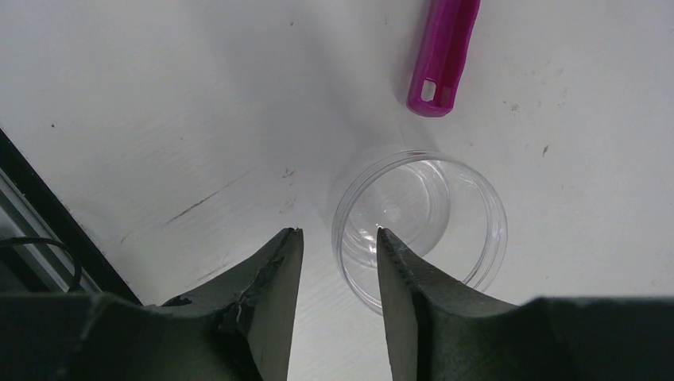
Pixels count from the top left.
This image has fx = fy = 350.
Tell me: the spot at pixel (294, 285) or the spot at pixel (344, 66), which is nearer the camera?
Answer: The spot at pixel (294, 285).
Quick one: depth of the spot at pixel (488, 225)?
Answer: ~22.3 cm.
In three-dimensional space, how far apart are the spot at pixel (488, 225) and the spot at pixel (388, 157)?
Answer: ~8.1 cm.
Which is nearest the camera out of the spot at pixel (391, 249) and the spot at pixel (388, 157)?
Answer: The spot at pixel (391, 249).
Taking 11 cm as the threshold, is the spot at pixel (434, 136) beyond it from the camera?
Answer: Yes.
Camera-to-spot at pixel (591, 85) range?
Answer: ~21.2 cm.
How much is the distance from the spot at pixel (294, 285) to the spot at pixel (391, 249)?
Answer: ~3.9 cm.
What is the true 3D distance from the spot at pixel (344, 66) to the spot at pixel (591, 85)?
Answer: ~15.6 cm.
